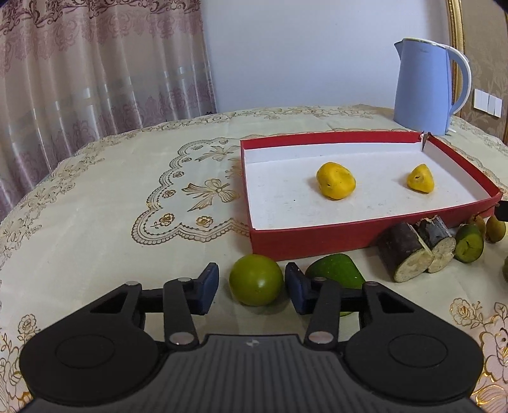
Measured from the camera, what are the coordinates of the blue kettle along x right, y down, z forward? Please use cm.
(39.1, -28.2, 37.3)
